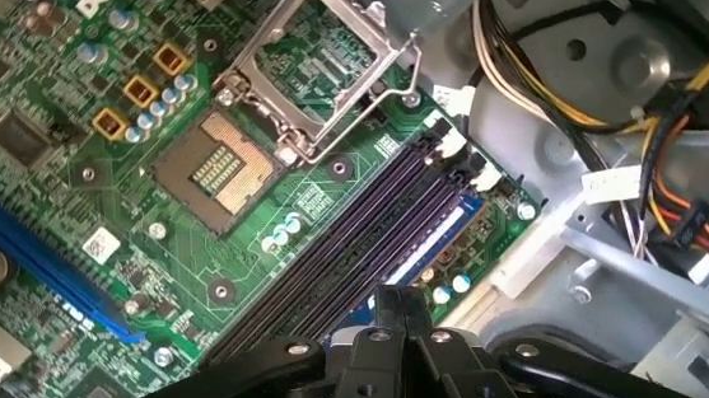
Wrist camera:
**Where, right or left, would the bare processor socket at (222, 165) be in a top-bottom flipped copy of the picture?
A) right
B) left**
B

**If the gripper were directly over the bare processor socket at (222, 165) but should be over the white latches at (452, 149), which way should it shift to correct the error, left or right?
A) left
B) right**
B

